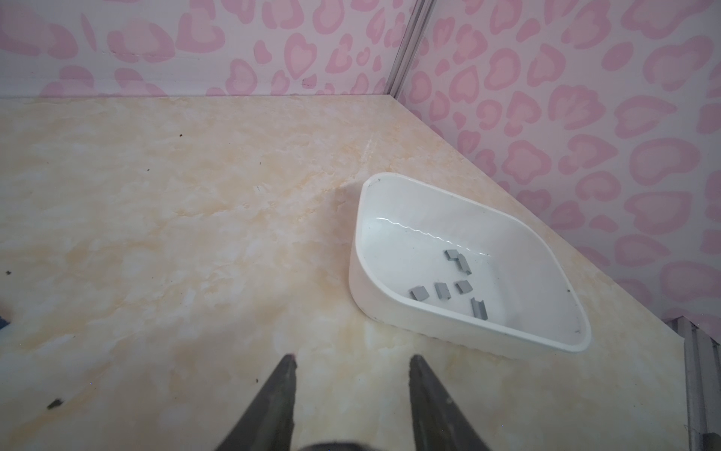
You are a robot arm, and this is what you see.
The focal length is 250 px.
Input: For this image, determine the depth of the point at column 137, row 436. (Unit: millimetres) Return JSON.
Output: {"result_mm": 155}
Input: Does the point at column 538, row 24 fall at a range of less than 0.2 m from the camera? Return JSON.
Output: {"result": false}
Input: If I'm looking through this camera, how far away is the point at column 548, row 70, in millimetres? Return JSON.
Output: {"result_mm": 475}
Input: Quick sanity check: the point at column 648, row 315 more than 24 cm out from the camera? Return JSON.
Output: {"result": true}
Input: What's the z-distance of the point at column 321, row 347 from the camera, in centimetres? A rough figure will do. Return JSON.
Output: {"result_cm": 22}
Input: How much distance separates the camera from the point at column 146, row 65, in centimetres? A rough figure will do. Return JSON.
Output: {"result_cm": 37}
